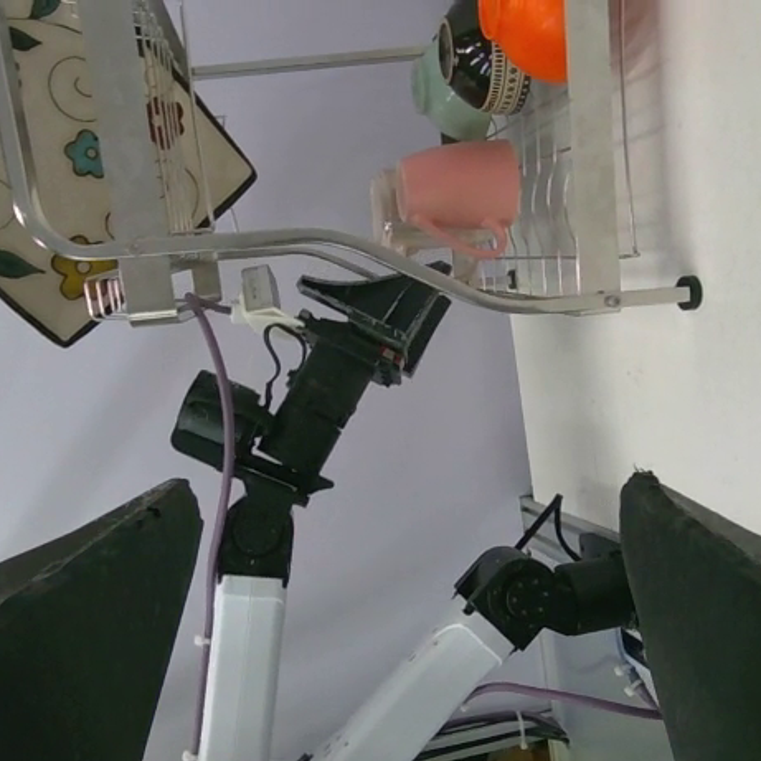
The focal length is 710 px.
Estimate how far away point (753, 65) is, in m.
0.393
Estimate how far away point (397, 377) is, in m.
0.592
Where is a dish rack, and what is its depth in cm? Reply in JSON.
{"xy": [555, 276], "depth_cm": 71.4}
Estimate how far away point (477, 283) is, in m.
0.808
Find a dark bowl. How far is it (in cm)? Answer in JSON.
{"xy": [482, 75], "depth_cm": 59.3}
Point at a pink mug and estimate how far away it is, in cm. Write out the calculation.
Location: (458, 180)
Endpoints: (397, 199), (519, 199)
Span in the image = 519 - 397 = 122 px
Actual span: about 11.1 cm
Distance = focal length * actual span / span in the image = 710 * 11.1 / 122 = 64.6 cm
